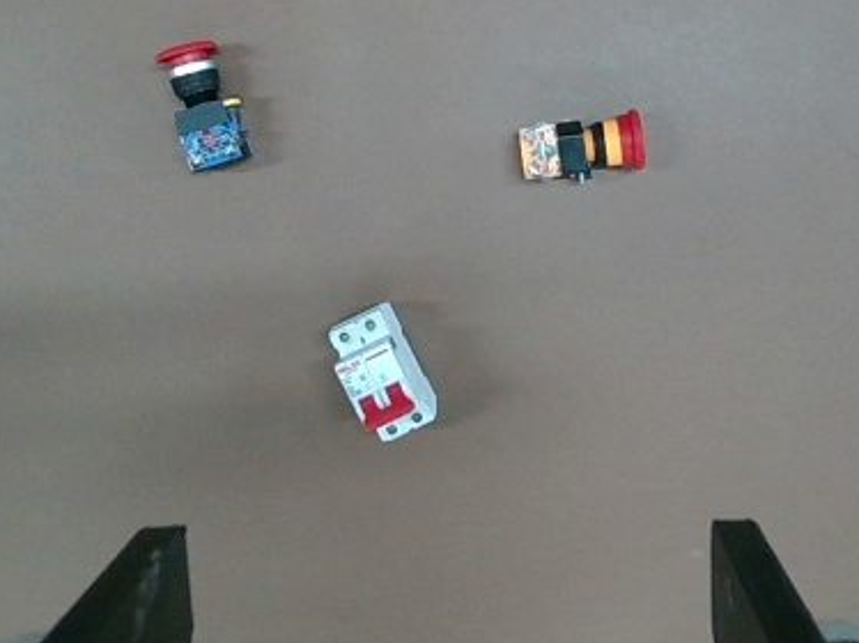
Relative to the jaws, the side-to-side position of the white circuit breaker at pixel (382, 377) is 5.9cm left.
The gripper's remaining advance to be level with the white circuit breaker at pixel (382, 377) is 35.3cm.
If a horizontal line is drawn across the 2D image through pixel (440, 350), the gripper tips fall below it.
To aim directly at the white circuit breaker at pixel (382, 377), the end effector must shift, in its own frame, down.
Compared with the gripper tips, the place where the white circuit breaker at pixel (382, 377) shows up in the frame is higher.
